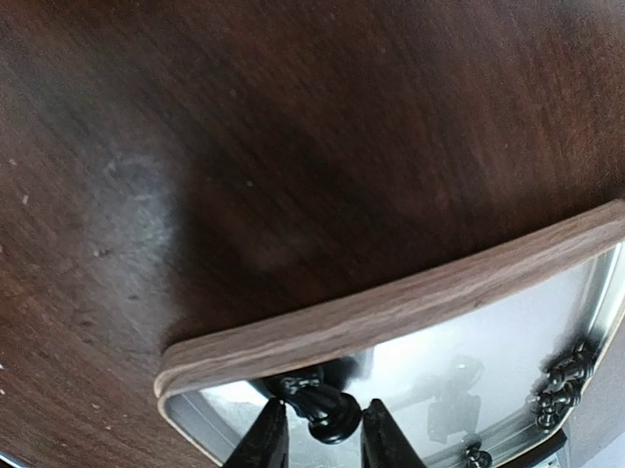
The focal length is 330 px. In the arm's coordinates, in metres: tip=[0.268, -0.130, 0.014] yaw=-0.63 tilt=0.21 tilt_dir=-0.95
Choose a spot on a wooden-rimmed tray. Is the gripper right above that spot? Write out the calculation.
Wooden-rimmed tray: pixel (391, 312)
Spot straight below the gripper: (324, 413)
Gap right in the picture ≈ 0.014 m
Gap up in the picture ≈ 0.041 m
Picture right, in the arm's axes = (cos(yaw), sin(yaw)) = (cos(-0.63), sin(-0.63)) = (0.808, -0.589)
Picture up, in the arm's axes = (-sin(yaw), cos(yaw)) = (0.589, 0.808)
Move = gap right × picture right + gap up × picture up = 0.014 × (0.808, -0.589) + 0.041 × (0.589, 0.808) = (0.035, 0.025) m
New position = tip + move = (0.268, -0.130) + (0.035, 0.025) = (0.303, -0.105) m
Length of the move = √(0.035² + 0.025²) = 0.043 m
Lined up (within 0.02 m)? 0.043 ≥ 0.02, so no
